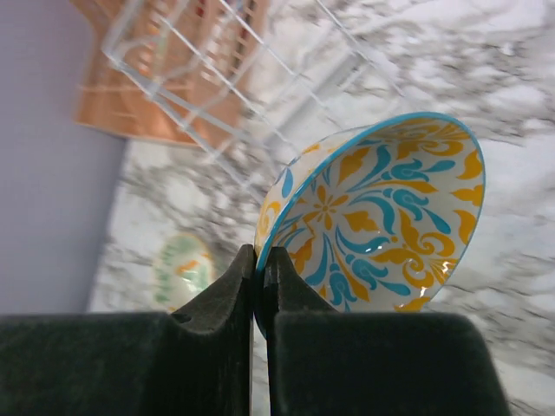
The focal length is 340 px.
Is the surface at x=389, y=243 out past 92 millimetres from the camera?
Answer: yes
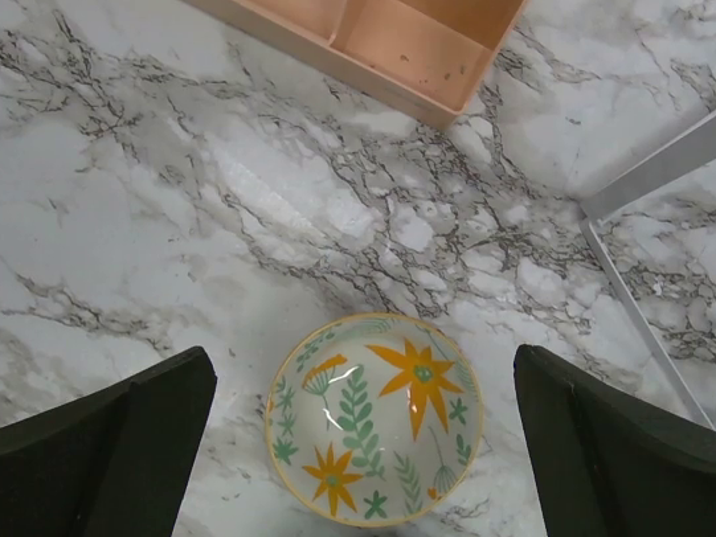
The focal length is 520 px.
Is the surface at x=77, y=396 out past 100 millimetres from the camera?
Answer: yes
